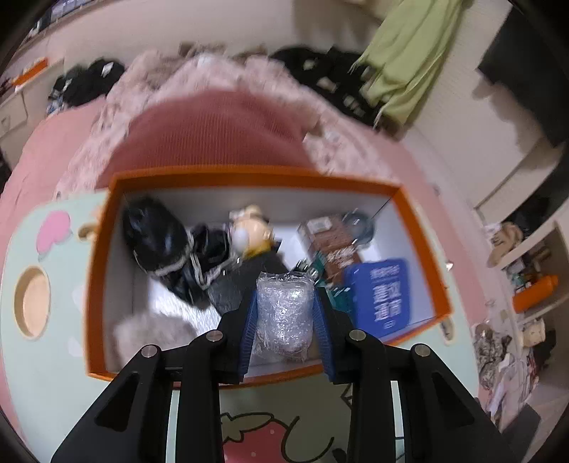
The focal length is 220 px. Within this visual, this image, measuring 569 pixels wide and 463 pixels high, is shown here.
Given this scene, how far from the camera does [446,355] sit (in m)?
0.175

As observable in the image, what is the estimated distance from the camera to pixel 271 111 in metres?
0.315

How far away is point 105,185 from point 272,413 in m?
0.284

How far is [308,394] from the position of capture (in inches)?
5.38

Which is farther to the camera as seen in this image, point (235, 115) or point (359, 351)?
point (235, 115)

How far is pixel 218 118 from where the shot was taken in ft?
0.814

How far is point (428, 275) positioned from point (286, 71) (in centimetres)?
109.2

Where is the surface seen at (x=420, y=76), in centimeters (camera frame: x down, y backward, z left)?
(-66.8, -57.7, -56.7)

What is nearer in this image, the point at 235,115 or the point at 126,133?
the point at 235,115

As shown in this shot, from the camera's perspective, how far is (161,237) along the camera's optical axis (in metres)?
0.121

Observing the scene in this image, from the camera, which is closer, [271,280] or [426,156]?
[271,280]

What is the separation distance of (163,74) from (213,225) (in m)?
0.899

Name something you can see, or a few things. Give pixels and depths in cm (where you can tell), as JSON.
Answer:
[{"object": "chain", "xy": [206, 277]}, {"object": "brown carton", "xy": [331, 242], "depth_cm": 18.7}, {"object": "yellow plush toy", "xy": [249, 235], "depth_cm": 15.5}, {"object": "pink bed", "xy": [221, 132], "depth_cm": 24.1}, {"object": "orange box", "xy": [100, 256], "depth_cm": 9.2}]

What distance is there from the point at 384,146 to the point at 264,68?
0.625 metres

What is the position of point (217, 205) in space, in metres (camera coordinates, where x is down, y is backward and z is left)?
(-0.026, -0.162, 0.051)

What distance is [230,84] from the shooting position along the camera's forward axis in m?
0.422

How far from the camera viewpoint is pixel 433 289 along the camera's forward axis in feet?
0.474

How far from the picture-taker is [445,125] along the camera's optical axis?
64.6cm
